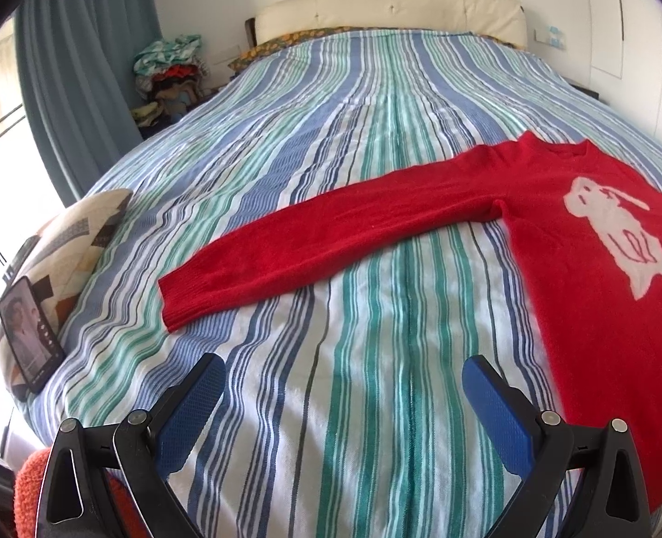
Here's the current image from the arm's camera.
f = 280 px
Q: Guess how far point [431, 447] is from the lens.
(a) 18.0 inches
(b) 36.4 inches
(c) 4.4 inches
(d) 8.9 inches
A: c
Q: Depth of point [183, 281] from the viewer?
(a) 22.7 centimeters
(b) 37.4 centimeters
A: a
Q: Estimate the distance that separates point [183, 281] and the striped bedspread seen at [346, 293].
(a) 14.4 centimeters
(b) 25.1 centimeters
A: a
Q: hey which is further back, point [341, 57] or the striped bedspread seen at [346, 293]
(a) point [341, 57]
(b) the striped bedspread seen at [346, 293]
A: a
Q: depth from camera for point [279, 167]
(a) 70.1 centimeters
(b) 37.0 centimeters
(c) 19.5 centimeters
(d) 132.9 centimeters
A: b
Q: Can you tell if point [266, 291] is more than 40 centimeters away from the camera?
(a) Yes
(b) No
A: b
